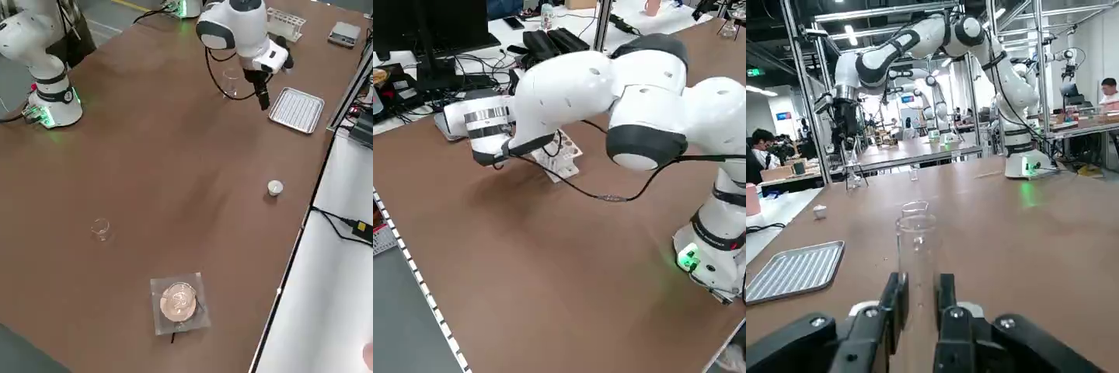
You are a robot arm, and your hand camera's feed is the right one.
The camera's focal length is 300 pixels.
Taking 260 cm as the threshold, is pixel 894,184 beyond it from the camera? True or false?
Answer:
False.
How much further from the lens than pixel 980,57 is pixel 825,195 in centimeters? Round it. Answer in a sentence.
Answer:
The distance from the camera to pixel 825,195 exceeds that to pixel 980,57 by 46 cm.
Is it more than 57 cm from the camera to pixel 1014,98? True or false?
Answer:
True.
